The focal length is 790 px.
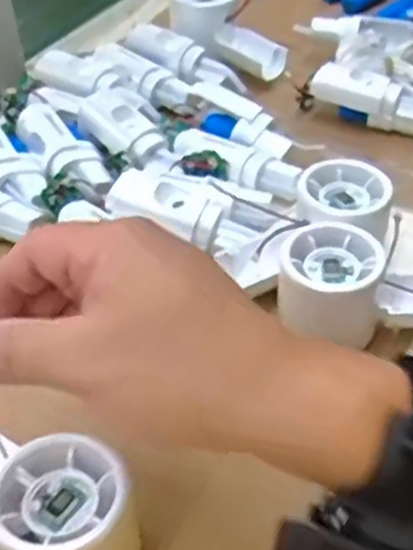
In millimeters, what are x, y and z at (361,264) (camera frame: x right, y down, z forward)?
(86, -6, 432)

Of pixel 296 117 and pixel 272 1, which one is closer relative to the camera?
pixel 296 117

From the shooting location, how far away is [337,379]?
0.274m

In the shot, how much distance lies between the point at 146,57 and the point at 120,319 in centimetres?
40.2

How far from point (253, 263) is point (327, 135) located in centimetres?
19.6

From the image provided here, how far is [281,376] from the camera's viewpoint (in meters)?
0.272

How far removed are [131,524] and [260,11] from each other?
0.558 meters

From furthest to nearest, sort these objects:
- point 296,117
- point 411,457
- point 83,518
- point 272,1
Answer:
point 272,1
point 296,117
point 83,518
point 411,457

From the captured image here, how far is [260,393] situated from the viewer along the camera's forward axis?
0.272 m

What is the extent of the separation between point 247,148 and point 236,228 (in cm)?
8.2

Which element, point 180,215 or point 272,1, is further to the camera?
point 272,1

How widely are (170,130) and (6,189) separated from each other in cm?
12.6

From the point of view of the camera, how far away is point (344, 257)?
440 millimetres

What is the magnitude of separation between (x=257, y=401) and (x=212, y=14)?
18.80 inches

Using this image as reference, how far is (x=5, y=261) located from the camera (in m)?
0.330

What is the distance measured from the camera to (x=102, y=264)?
0.964 feet

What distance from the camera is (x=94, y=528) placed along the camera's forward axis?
0.321 m

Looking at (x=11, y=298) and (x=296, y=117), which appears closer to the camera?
(x=11, y=298)

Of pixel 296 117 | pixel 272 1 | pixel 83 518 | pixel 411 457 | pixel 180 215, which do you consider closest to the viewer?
pixel 411 457

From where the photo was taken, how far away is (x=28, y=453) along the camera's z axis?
346 millimetres

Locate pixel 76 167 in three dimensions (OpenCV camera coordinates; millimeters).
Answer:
(-88, -73, 546)

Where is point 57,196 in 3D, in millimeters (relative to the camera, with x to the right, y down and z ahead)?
(-95, -51, 520)

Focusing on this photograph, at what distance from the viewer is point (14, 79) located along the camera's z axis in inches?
25.21
